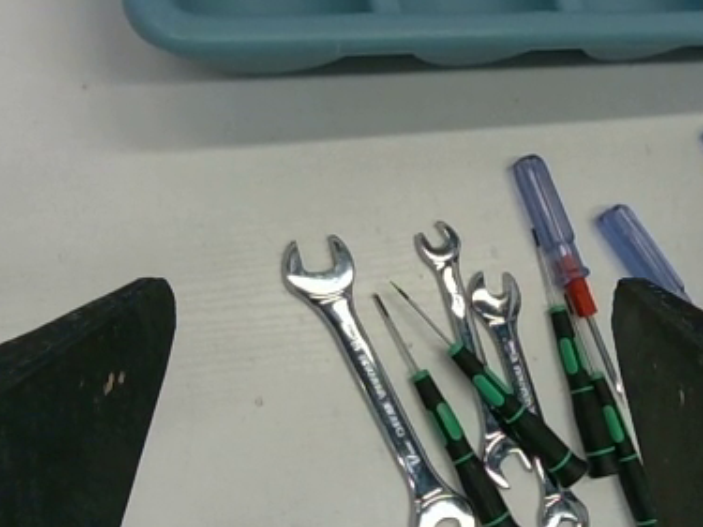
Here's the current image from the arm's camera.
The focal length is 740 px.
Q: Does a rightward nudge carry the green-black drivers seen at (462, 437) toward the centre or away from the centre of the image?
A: away from the centre
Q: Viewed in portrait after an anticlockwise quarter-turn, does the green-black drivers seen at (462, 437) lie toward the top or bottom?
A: top
